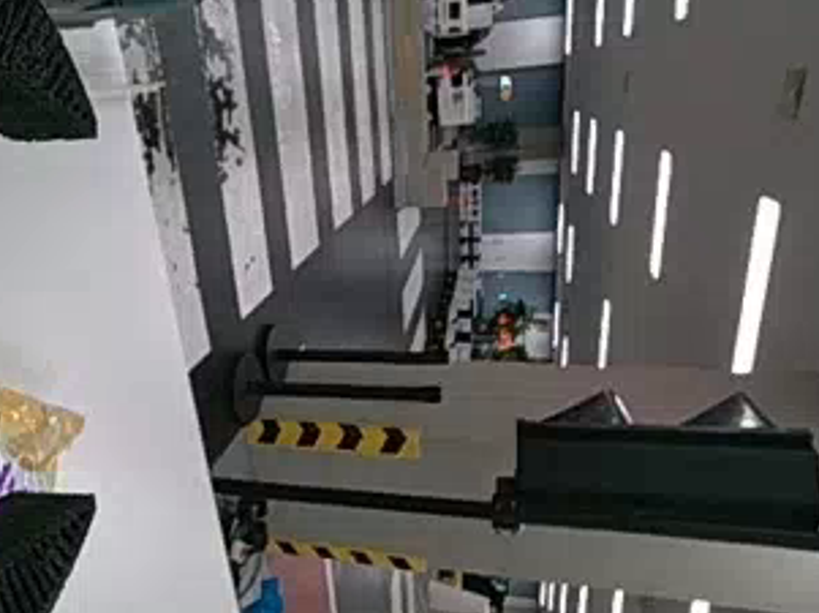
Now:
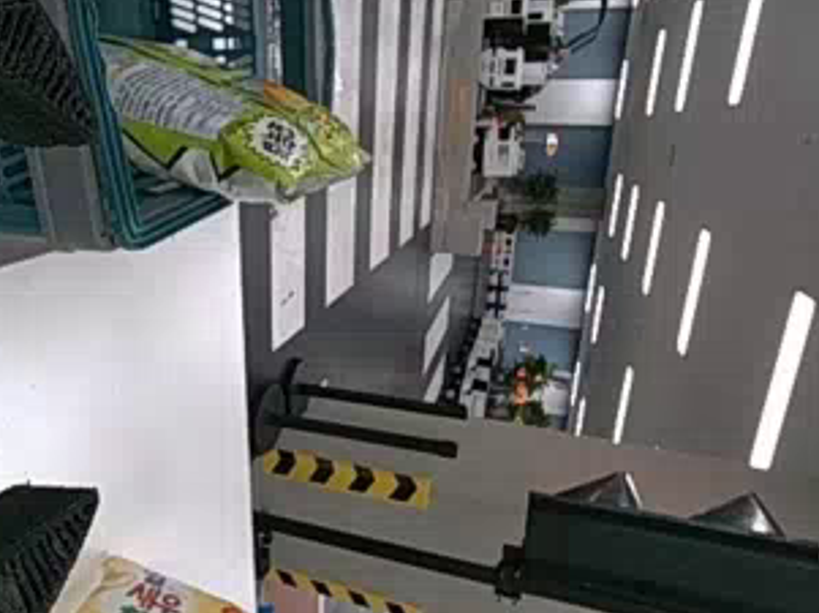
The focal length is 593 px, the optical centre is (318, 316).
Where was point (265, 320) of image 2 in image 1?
[228, 287]
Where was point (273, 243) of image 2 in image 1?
[227, 208]
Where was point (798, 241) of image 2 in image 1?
[757, 146]
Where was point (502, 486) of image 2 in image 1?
[490, 423]
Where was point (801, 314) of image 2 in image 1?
[768, 218]
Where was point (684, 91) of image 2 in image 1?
[630, 14]
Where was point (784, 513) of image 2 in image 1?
[772, 408]
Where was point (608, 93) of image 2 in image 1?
[556, 30]
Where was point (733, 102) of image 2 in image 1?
[679, 17]
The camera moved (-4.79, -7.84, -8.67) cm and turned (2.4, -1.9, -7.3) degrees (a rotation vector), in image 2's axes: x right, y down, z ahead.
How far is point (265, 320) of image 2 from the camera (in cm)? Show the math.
Same point in image 1: (228, 287)
Lens distortion: small
With the camera's turn undone = (228, 287) rotated by (-2.4, 1.9, 7.3) degrees = (251, 302)
Parallax in y = 302 - 320 = -18 px
Pixels from centre = 302 - 316 = -14 px
Depth = (focal length * move down - pixels from centre * move ahead) / parallax = (593 * (-7.84) - (-14) * (-8.67)) / (-18) = (-4649.12 - 121.38) / (-18) = -4770.5 / (-18) = 265.0 cm
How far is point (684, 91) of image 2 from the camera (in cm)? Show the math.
Same point in image 1: (630, 14)
Lens distortion: small
With the camera's turn undone = (630, 14) rotated by (-2.4, 1.9, 7.3) degrees = (684, 82)
Parallax in y = 82 - 91 = -9 px, too small to triangulate
Depth by eye: about 724.1 cm
